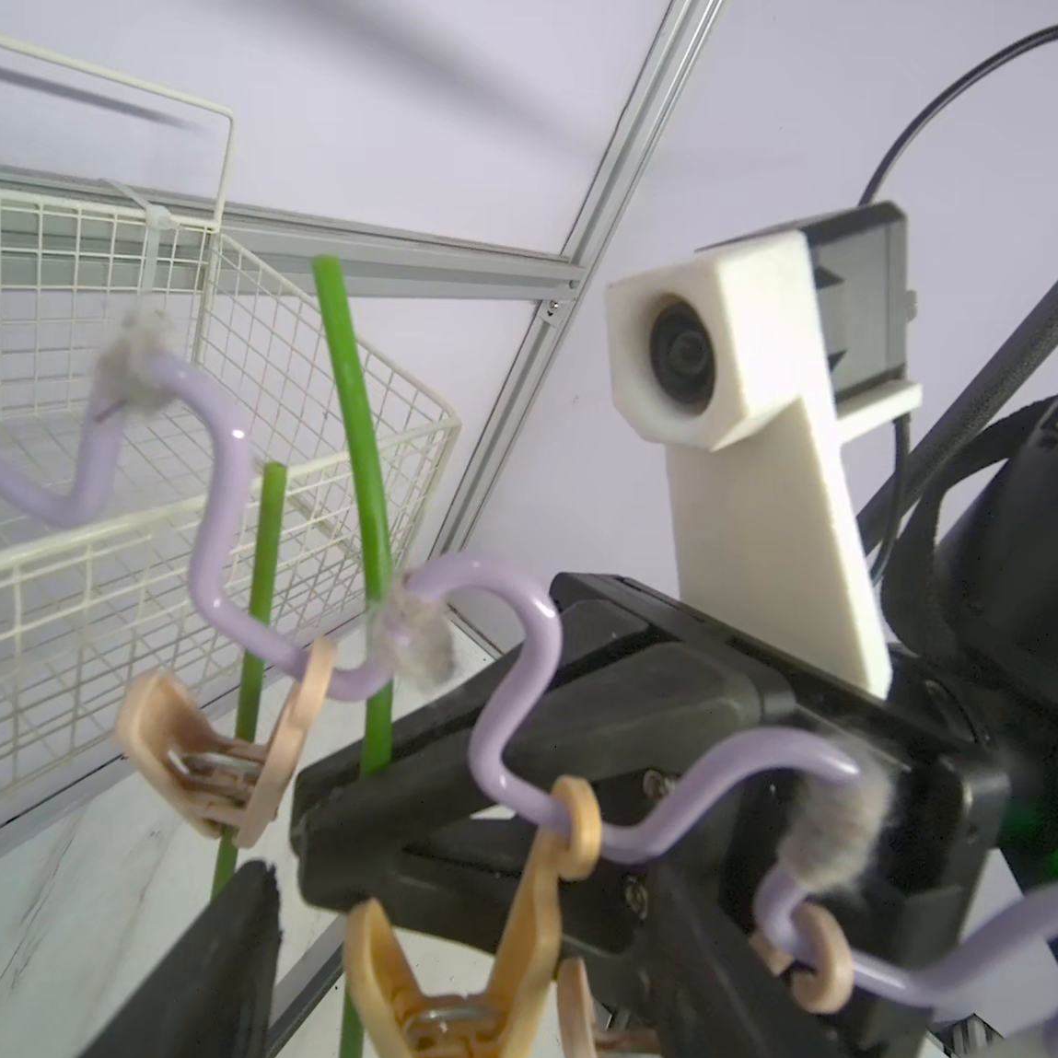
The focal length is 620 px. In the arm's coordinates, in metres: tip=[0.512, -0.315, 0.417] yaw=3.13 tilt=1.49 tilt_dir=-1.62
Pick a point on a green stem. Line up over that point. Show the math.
Green stem: at (357, 439)
Where the gripper would land: below the picture
Error right in the picture ≈ -0.037 m
Error up in the picture ≈ 0.039 m
Picture right, in the arm's axes = (cos(yaw), sin(yaw)) = (cos(3.13), sin(3.13)) = (-1.000, 0.012)
Picture up, in the arm's axes = (-sin(yaw), cos(yaw)) = (-0.012, -1.000)
Move = error right × picture right + error up × picture up = -0.037 × (-1.000, 0.012) + 0.039 × (-0.012, -1.000) = (0.037, -0.039) m
New position = tip + move = (0.512, -0.315) + (0.037, -0.039) = (0.549, -0.354) m
Distance to move = √(0.037² + (-0.039)²) = 0.054 m
Lined up before moving (within 0.02 m)? 0.054 ≥ 0.02, so no
